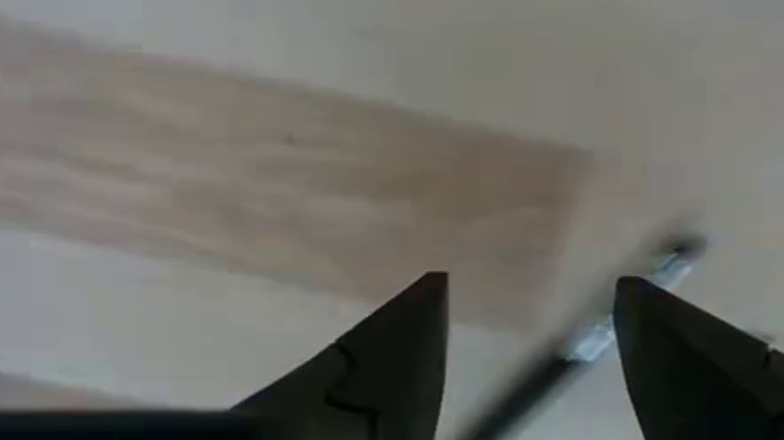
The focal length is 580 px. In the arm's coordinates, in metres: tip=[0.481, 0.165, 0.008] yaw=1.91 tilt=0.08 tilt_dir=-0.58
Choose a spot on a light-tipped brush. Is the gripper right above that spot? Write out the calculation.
Light-tipped brush: at (596, 340)
Where the gripper would land: (533, 256)
Error right in the image ≈ 0.015 m
Error up in the image ≈ -0.021 m
Image right, in the arm's axes = (cos(yaw), sin(yaw)) = (cos(1.91), sin(1.91)) = (-0.333, 0.943)
Image up, in the arm's axes = (-sin(yaw), cos(yaw)) = (-0.943, -0.333)
Move = error right · image right + error up · image up = 0.015 · (-0.333, 0.943) + (-0.021) · (-0.943, -0.333) = (0.015, 0.021) m
Target = tip + move = (0.481, 0.165) + (0.015, 0.021) = (0.496, 0.186) m
Length of the move = √(0.015² + 0.021²) = 0.026 m
Lined up (within 0.02 m)? 0.026 ≥ 0.02, so no
